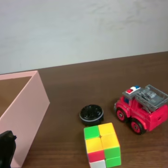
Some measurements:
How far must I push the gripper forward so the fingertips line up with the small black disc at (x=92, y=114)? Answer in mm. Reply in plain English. The forward distance from the fingertips along the tool axis to the small black disc at (x=92, y=114) is 202 millimetres.
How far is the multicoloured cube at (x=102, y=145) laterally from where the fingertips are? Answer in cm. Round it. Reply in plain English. To line the gripper up with the multicoloured cube at (x=102, y=145), it needs to move 2 centimetres right.
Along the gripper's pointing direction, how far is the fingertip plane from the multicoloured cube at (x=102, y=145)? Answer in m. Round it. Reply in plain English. The forward distance from the fingertips along the tool axis to the multicoloured cube at (x=102, y=145) is 0.10 metres.
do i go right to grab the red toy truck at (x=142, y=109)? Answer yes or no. yes
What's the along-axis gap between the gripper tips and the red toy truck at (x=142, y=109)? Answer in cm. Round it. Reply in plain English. For the fingertips to be even with the red toy truck at (x=142, y=109), the arm must advance 16 centimetres.
